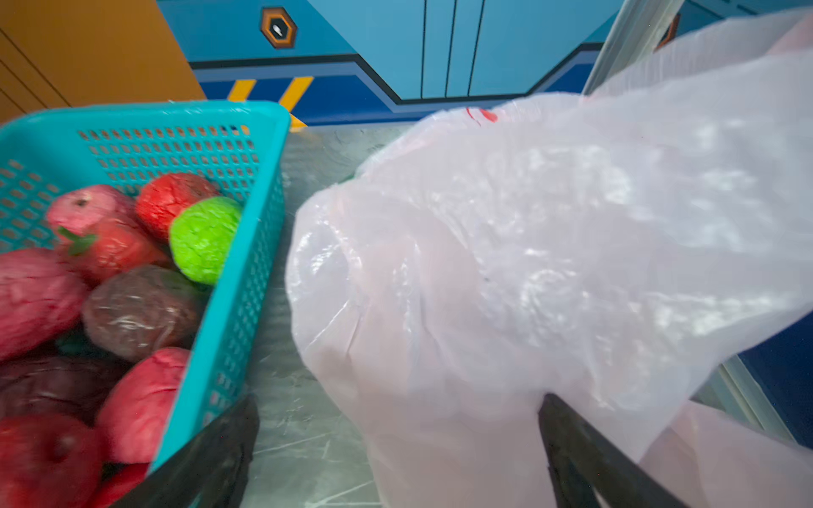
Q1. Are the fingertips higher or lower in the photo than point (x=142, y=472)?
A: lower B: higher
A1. B: higher

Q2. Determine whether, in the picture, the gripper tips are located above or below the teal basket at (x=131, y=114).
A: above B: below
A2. B: below

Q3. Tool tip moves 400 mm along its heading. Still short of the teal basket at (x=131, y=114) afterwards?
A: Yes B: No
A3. B: No

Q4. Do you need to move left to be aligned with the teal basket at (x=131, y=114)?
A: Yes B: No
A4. A: Yes

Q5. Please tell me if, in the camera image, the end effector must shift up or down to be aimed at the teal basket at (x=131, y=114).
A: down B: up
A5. B: up

